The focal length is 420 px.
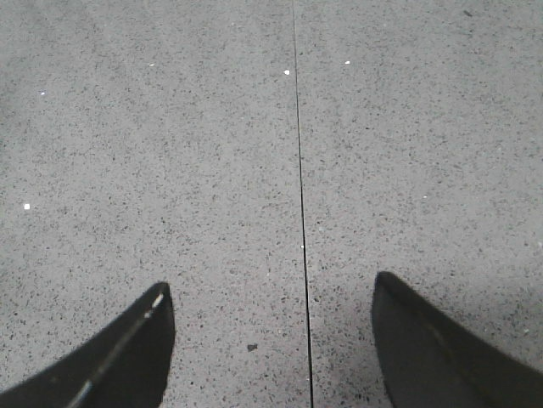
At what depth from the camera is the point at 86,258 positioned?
1.150 feet

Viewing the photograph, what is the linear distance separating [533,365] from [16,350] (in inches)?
14.29

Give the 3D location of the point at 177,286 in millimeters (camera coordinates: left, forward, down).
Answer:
(71, 324, 72)

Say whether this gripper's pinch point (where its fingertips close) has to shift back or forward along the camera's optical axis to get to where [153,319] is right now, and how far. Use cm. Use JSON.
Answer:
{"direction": "back", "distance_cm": 2.2}

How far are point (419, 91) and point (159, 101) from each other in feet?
0.81

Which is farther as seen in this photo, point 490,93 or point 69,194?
point 69,194

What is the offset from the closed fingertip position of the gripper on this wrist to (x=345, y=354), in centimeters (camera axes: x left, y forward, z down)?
(-4.8, 16.4, 7.5)

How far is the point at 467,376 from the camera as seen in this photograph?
67mm

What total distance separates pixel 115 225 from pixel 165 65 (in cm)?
18.5

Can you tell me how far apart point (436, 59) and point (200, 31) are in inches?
9.76

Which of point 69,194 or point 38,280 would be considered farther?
point 69,194

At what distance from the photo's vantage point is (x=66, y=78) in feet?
1.52

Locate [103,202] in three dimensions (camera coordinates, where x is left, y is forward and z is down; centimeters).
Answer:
(14.8, 37.5, 0.8)

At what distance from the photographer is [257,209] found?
1.129 feet

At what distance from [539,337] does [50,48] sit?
55.1 centimetres

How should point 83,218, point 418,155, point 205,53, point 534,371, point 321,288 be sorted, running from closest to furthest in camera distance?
point 534,371 → point 321,288 → point 418,155 → point 83,218 → point 205,53

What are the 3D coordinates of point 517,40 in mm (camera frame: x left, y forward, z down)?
(-224, 379, -138)

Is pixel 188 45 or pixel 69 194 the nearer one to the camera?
pixel 69 194

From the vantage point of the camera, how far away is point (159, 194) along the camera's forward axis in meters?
0.37

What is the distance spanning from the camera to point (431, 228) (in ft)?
1.02

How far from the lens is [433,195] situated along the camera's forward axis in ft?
1.06

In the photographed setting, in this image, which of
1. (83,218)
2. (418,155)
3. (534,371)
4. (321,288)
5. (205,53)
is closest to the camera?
(534,371)

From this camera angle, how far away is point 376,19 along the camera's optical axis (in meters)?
0.42

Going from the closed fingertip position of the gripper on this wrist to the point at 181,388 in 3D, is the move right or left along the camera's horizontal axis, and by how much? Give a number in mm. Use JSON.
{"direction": "left", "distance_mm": 63}

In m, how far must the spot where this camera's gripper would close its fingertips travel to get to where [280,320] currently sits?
0.19

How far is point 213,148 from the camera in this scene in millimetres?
383

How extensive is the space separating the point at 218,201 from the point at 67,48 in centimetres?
29.1
